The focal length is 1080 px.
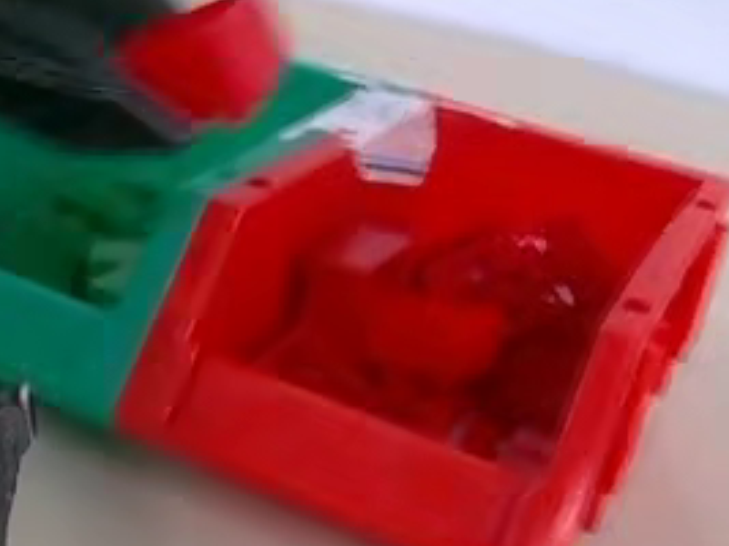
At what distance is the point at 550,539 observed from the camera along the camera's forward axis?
9.80 inches

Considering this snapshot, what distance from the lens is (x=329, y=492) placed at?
270mm

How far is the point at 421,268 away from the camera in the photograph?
343 mm

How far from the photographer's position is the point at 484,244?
14.39 inches

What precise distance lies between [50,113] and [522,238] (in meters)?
0.175

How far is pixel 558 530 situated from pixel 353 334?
95 mm

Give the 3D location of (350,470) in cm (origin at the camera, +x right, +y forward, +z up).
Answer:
(-0.4, 27.0, -5.0)

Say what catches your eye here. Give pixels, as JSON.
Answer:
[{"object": "red block", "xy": [197, 45]}]

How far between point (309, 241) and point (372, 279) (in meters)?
0.027

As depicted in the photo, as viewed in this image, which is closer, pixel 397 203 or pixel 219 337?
pixel 219 337

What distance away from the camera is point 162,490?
0.287 metres

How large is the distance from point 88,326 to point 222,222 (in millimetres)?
46

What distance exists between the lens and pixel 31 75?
0.233 m

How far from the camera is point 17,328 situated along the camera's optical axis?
0.299 meters

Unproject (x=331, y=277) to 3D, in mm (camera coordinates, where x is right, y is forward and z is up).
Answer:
(-10, 322, -1)

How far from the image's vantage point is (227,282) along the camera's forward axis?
0.294 meters
